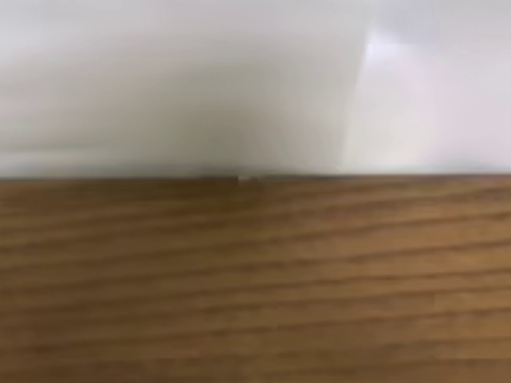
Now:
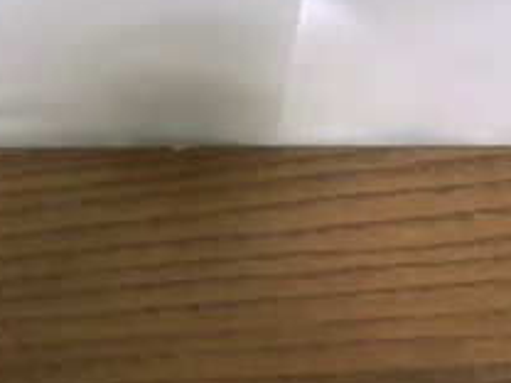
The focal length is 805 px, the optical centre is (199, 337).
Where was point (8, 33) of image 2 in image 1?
[89, 73]
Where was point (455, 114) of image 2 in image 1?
out of view
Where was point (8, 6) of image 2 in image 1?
[90, 49]
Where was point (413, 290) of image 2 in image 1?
[472, 314]
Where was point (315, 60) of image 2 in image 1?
[377, 95]
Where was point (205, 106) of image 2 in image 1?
[270, 139]
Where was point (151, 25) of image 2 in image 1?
[222, 65]
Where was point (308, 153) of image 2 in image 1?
[367, 181]
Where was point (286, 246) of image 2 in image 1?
[348, 271]
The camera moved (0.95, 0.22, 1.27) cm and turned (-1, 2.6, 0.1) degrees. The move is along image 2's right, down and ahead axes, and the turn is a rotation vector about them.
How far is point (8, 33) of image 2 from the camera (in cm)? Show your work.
Match in image 1: (89, 73)
Lens distortion: small
Without the rotation = (89, 73) rotated by (1, -2.6, -0.1) degrees = (50, 56)
Parallax in x = 50 - 8 = 42 px
Pixels from centre = 50 - 199 = -149 px
Depth = (focal length × move right - pixels from centre × move ahead) / parallax = (805 × 0.95 - (-149) × 1.27) / 42 = (764.75 - (-189.23)) / 42 = 953.98 / 42 = 22.7 cm
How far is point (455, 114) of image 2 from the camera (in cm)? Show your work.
Match in image 1: out of view, so can't triangulate
Estimated depth ≈ 25.0 cm
